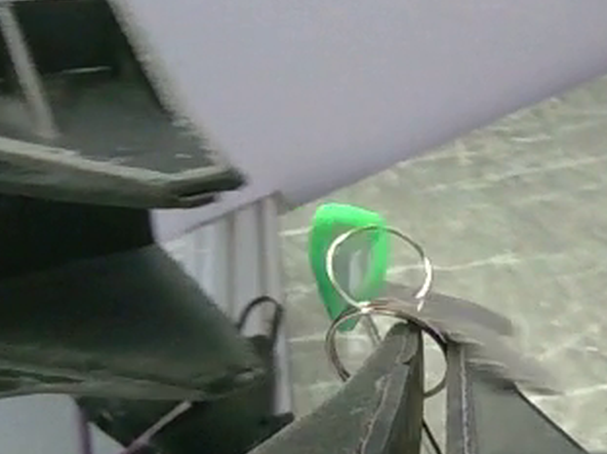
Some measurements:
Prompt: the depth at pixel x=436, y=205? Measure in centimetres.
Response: 69.8

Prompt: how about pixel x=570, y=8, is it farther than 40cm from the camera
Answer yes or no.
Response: Yes.

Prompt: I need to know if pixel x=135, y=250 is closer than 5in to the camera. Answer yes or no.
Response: No.

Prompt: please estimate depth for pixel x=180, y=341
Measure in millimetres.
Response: 166

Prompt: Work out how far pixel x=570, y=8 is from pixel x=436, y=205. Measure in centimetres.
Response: 21.7

